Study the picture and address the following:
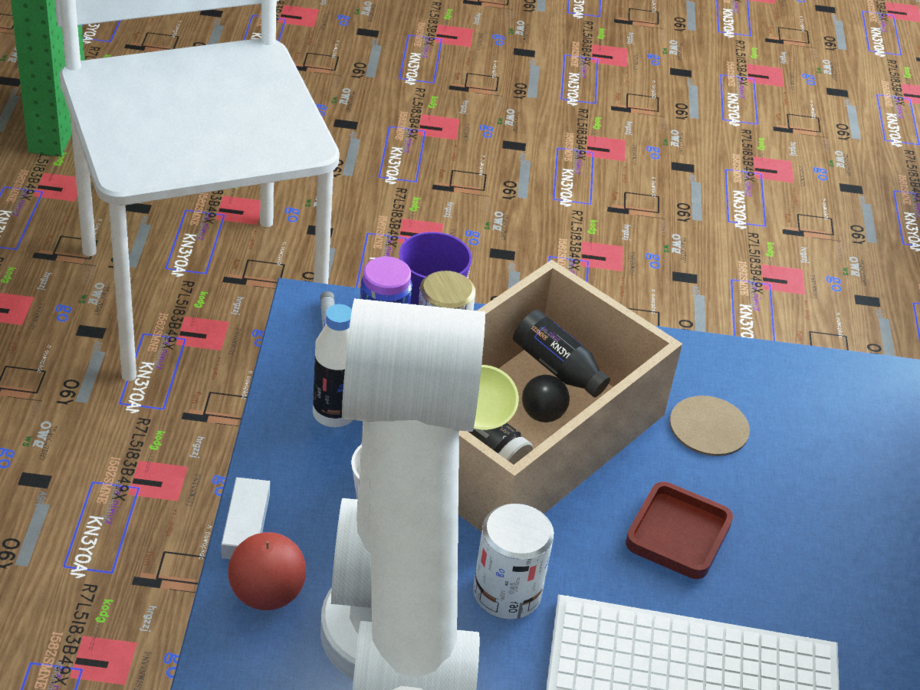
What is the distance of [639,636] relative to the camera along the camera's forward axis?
5.560ft

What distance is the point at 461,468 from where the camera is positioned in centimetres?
176.7

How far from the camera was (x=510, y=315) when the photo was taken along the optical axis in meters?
1.936

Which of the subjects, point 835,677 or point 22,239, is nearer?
point 835,677

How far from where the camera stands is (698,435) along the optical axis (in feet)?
6.348

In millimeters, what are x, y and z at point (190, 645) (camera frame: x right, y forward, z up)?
(-276, 1656, -308)

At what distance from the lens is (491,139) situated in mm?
3771

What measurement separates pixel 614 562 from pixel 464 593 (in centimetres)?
17.5

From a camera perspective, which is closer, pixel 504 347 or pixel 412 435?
pixel 412 435

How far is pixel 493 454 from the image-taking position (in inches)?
67.87

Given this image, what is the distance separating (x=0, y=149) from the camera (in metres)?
3.580

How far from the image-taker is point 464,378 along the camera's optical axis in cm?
136.6

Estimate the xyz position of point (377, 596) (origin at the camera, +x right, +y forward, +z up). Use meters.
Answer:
(-0.076, 1.485, -0.231)

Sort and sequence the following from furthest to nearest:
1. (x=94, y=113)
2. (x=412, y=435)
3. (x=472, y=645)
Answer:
(x=94, y=113)
(x=472, y=645)
(x=412, y=435)

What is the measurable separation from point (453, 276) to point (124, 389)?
1331mm

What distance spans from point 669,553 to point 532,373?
1.041ft

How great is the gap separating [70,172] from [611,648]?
87.77 inches
